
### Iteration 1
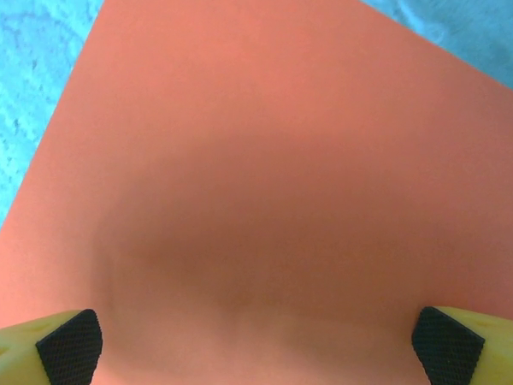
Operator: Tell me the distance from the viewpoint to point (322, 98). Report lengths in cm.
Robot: 9 cm
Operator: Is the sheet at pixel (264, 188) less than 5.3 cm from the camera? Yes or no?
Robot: no

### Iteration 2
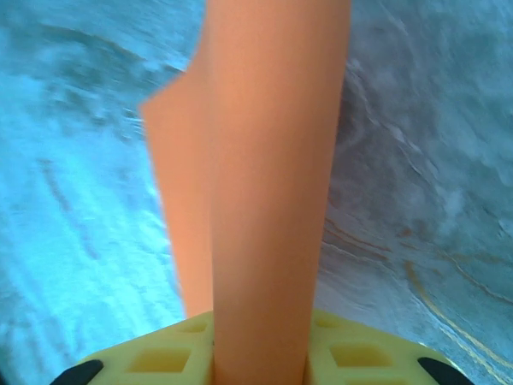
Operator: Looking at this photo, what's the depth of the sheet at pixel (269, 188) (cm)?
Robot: 5 cm
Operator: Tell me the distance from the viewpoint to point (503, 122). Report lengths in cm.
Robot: 11 cm

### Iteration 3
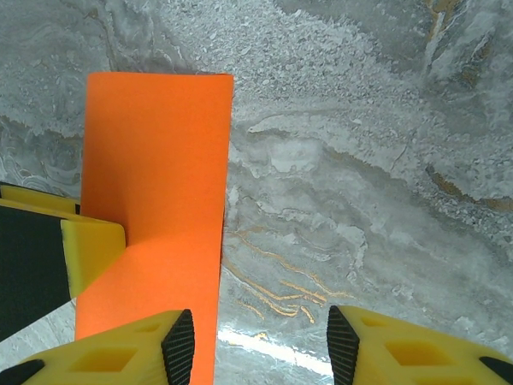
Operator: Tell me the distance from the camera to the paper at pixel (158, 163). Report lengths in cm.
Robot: 18 cm
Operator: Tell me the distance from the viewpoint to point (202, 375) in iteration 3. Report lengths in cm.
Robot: 17 cm

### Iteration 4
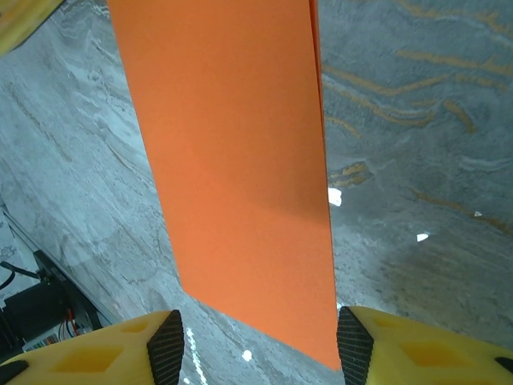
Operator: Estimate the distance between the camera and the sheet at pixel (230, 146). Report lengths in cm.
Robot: 12 cm
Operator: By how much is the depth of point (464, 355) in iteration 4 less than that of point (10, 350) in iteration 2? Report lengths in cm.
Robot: 27 cm
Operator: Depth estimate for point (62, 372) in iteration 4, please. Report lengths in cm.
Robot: 6 cm
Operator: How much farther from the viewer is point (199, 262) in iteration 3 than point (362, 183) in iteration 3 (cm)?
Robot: 3 cm
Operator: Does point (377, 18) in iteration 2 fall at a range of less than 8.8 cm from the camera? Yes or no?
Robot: no
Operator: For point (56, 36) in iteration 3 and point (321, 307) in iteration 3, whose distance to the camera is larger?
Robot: point (56, 36) in iteration 3
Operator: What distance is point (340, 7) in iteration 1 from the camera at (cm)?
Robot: 8 cm
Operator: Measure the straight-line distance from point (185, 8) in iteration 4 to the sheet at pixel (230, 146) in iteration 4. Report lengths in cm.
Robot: 5 cm
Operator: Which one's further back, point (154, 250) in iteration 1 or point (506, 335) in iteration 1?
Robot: point (154, 250) in iteration 1
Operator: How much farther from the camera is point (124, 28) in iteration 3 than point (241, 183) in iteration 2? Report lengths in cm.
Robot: 15 cm
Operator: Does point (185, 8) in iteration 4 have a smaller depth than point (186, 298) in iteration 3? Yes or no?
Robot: yes
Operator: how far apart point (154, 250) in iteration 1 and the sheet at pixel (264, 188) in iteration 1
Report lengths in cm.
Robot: 4 cm
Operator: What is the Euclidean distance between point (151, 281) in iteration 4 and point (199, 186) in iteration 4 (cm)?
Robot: 11 cm
